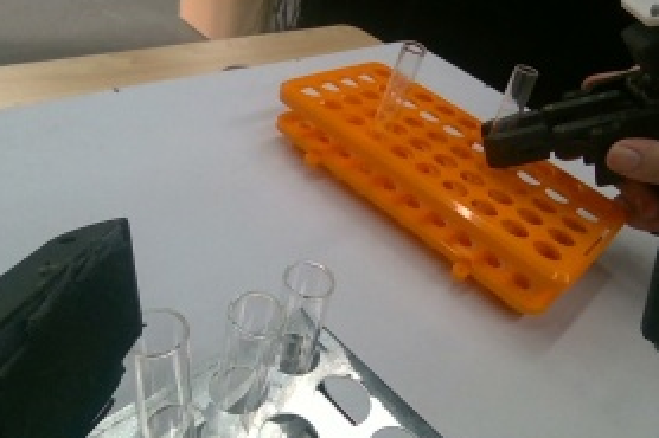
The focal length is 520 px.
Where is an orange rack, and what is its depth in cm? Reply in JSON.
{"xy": [520, 221], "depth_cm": 31.7}
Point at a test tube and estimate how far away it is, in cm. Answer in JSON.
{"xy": [309, 282], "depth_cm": 15.4}
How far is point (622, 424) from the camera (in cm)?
27.8
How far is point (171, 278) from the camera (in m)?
0.283
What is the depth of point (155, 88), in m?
0.434
